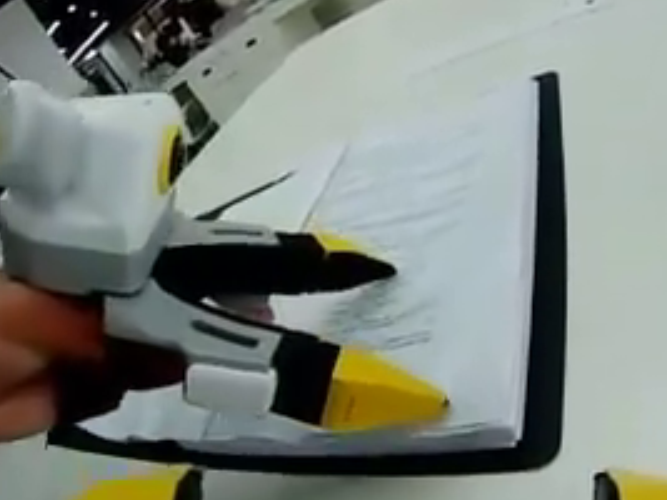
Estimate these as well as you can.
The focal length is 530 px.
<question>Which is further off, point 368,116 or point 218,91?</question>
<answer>point 218,91</answer>
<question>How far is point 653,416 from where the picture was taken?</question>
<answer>15.4 cm</answer>
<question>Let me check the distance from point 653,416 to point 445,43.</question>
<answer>53.4 cm</answer>
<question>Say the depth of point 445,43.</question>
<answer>59.0 cm</answer>
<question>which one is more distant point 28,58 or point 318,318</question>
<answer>point 28,58</answer>
